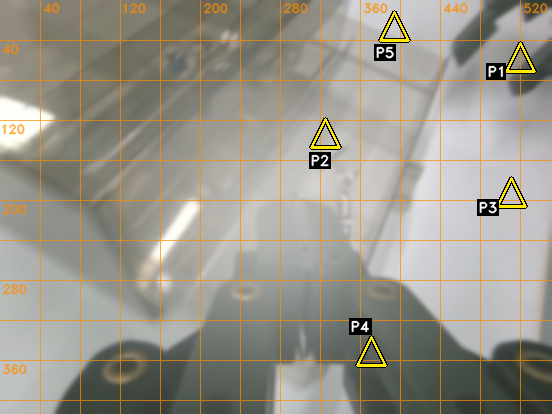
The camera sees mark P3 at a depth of 0.28 m.
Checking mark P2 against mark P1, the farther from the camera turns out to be mark P1.
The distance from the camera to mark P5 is 0.39 m.
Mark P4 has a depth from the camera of 0.06 m.
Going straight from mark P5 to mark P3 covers 0.21 m.
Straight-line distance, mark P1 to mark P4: 0.42 m.
